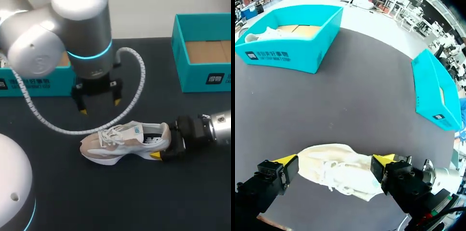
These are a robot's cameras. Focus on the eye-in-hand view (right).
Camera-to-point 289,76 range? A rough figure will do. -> Its depth is about 270 mm.
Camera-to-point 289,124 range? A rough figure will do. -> Its depth is about 248 mm.
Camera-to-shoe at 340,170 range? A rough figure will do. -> Its depth is about 181 mm.
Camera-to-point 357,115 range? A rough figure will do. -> Its depth is about 300 mm.
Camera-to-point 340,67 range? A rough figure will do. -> Its depth is about 317 mm.
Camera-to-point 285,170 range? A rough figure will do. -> Its depth is about 64 mm.
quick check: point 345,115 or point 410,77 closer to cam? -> Going with point 345,115.
